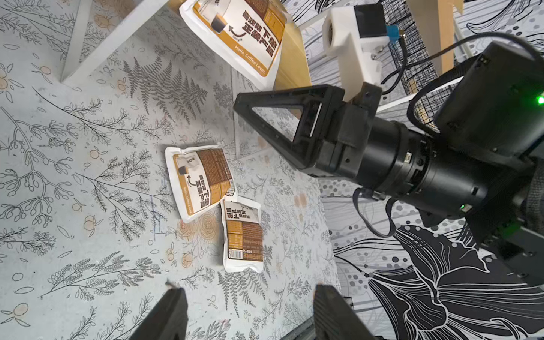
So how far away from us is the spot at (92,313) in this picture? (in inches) approximately 8.8 inches
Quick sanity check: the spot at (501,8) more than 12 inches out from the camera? yes
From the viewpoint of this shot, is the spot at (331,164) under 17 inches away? yes
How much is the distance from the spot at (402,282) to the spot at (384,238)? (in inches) approximately 4.3 inches
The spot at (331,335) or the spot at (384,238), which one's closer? the spot at (331,335)
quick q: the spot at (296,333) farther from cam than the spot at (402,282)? no
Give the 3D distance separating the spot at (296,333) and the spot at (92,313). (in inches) approximately 15.1 inches
